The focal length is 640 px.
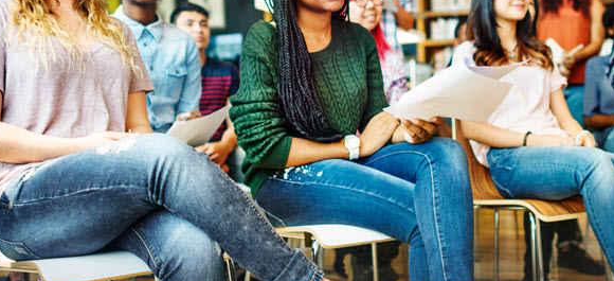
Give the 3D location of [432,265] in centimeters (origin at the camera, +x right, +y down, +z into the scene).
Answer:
(26, 26, 131)

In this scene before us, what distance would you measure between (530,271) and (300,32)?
129 centimetres

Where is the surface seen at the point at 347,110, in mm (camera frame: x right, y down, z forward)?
(109, -79, 1685)

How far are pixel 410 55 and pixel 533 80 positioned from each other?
605 cm

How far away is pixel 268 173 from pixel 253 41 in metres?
0.33

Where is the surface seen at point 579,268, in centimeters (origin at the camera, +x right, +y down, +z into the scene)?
(112, 53, 255)

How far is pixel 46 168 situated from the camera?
3.92 ft

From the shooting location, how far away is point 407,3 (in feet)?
13.0

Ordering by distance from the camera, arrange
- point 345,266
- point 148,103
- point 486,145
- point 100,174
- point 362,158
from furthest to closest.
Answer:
point 345,266 > point 148,103 > point 486,145 > point 362,158 > point 100,174

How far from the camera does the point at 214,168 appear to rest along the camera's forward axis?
1209mm

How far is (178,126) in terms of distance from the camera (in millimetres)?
1628

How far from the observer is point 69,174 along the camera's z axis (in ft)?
3.84

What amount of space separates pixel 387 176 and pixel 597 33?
248 cm

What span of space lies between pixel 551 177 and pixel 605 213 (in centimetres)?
17

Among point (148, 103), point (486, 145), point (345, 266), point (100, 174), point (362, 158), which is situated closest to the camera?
point (100, 174)

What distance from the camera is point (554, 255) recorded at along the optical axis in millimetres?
2811

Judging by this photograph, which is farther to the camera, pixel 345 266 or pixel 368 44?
pixel 345 266

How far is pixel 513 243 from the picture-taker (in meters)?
3.31

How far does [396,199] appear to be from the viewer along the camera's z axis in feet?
4.64

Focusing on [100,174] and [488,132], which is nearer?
[100,174]

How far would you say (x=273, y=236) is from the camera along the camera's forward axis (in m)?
1.21

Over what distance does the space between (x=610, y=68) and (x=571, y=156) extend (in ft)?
2.02

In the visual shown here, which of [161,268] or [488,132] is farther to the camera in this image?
[488,132]
